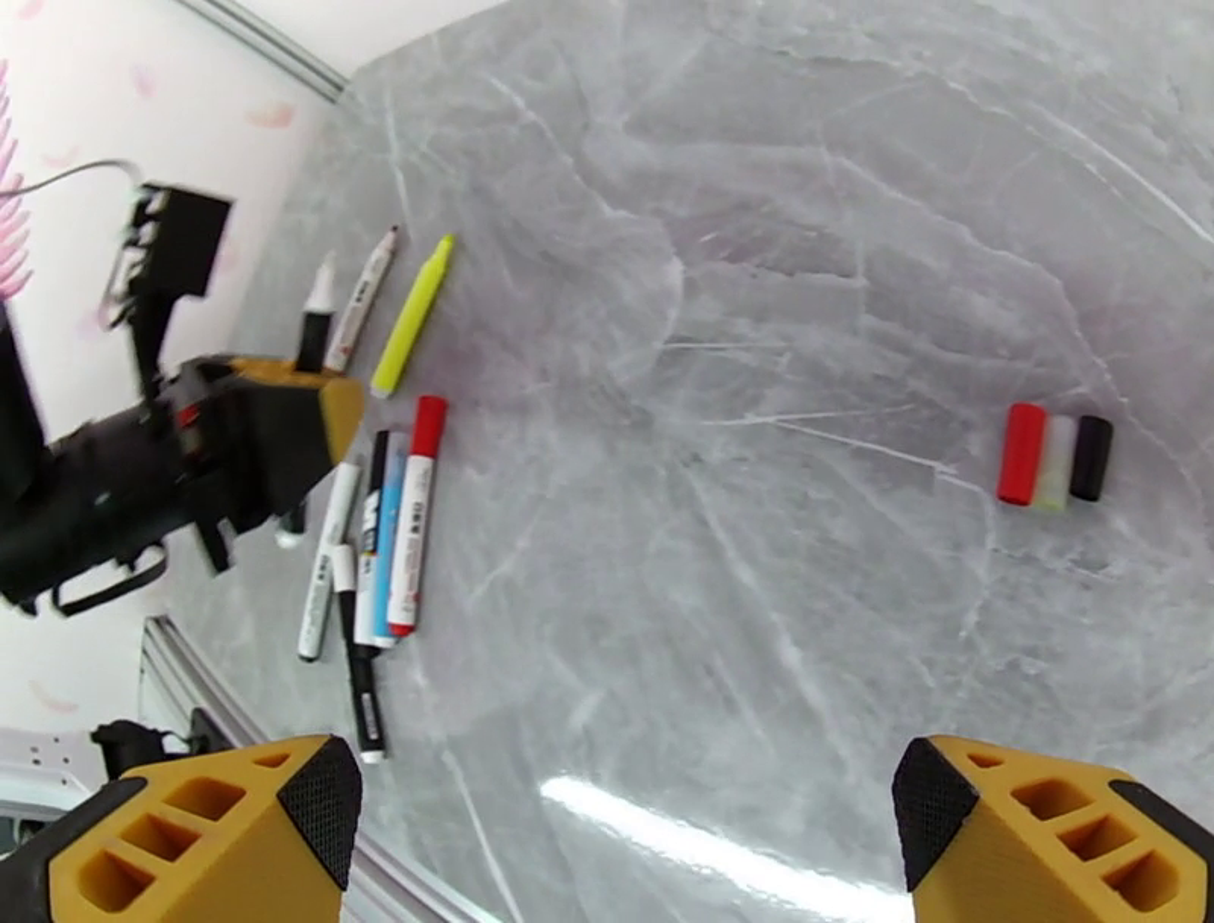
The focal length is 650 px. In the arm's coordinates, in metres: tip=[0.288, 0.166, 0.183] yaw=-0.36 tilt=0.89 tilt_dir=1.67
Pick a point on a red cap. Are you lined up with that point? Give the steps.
Red cap: at (431, 421)
Where the gripper would land if lowered straight down: (839, 696)
Offset right in the picture ≈ -0.224 m
Offset up in the picture ≈ 0.156 m
Picture right, in the arm's axes = (cos(yaw), sin(yaw)) = (cos(-0.36), sin(-0.36)) = (0.936, -0.352)
Picture up, in the arm's axes = (-sin(yaw), cos(yaw)) = (0.352, 0.936)
Move = offset right × picture right + offset up × picture up = -0.224 × (0.936, -0.352) + 0.156 × (0.352, 0.936) = (-0.155, 0.225) m
Goal = tip + move = (0.288, 0.166) + (-0.155, 0.225) = (0.133, 0.391) m
Distance to move = √((-0.155)² + 0.225²) = 0.273 m
Lined up (within 0.02 m)? 0.273 ≥ 0.02, so no
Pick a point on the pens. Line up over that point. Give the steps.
Pens: at (374, 533)
Where the gripper would land if lowered straight down: (839, 696)
Offset right in the picture ≈ -0.269 m
Offset up in the picture ≈ 0.091 m
Picture right, in the arm's axes = (cos(yaw), sin(yaw)) = (cos(-0.36), sin(-0.36)) = (0.936, -0.352)
Picture up, in the arm's axes = (-sin(yaw), cos(yaw)) = (0.352, 0.936)
Move = offset right × picture right + offset up × picture up = -0.269 × (0.936, -0.352) + 0.091 × (0.352, 0.936) = (-0.220, 0.180) m
Goal = tip + move = (0.288, 0.166) + (-0.220, 0.180) = (0.068, 0.346) m
Distance to move = √((-0.220)² + 0.180²) = 0.284 m
Lined up already (within 0.02 m)? 0.284 ≥ 0.02, so no
